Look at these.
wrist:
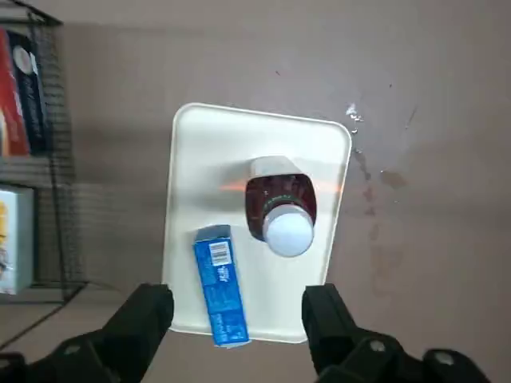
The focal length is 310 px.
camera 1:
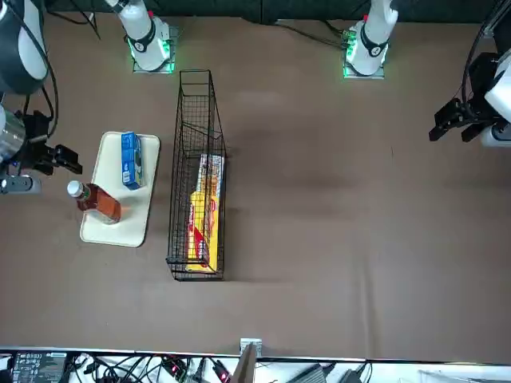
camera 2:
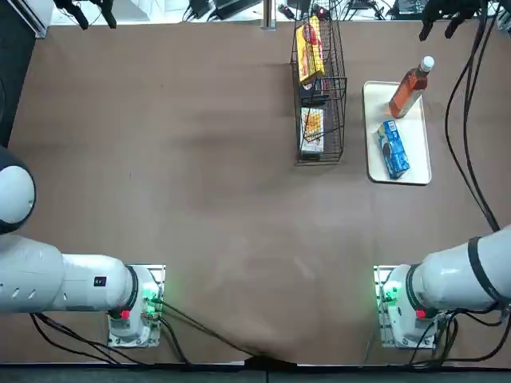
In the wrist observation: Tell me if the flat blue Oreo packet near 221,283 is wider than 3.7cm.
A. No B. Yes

B

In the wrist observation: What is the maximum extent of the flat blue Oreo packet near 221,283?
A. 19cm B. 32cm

A

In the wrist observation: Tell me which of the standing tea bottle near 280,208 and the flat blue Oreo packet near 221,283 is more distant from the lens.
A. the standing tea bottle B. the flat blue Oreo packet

B

